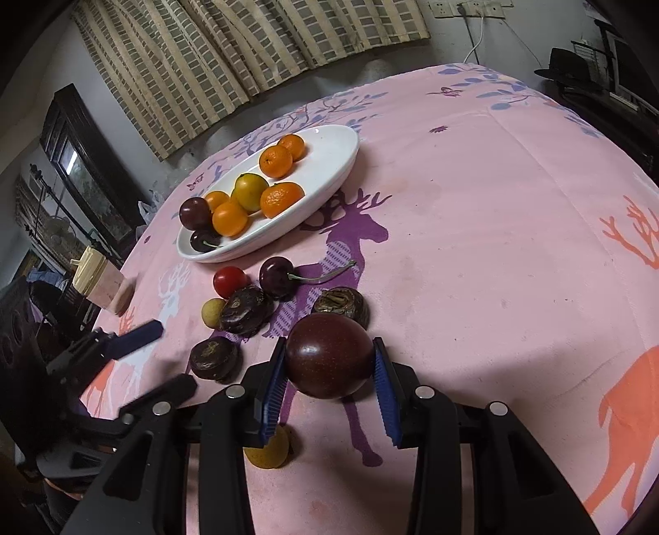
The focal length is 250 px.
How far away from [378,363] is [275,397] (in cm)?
4.6

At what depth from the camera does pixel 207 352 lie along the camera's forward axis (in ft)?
0.514

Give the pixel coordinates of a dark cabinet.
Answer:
[82, 165]

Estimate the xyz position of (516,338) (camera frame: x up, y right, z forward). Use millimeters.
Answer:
(-29, 93, 100)

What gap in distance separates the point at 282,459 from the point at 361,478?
4.2cm

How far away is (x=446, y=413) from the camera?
2.55 inches

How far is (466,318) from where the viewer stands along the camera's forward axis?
0.121 meters

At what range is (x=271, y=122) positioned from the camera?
0.594 meters

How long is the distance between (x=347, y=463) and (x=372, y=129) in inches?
15.06

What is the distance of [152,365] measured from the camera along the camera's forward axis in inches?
8.31

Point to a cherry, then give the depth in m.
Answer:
(276,277), 0.176 m

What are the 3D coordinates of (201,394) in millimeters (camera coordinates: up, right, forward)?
(-89, -101, 165)

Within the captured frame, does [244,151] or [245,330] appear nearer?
[245,330]

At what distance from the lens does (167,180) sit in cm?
109.3

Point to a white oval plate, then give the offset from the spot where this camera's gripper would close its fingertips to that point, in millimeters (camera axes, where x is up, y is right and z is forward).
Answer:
(329, 161), offset (181, -3, 154)

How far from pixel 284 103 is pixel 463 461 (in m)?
1.238

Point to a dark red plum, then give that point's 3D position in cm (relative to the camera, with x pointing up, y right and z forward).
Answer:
(328, 355), at (-3.0, -0.1, 9.7)

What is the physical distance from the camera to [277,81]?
2.494 ft

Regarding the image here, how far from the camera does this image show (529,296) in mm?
108

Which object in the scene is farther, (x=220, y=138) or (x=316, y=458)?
(x=220, y=138)

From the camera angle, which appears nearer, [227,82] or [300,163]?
[300,163]
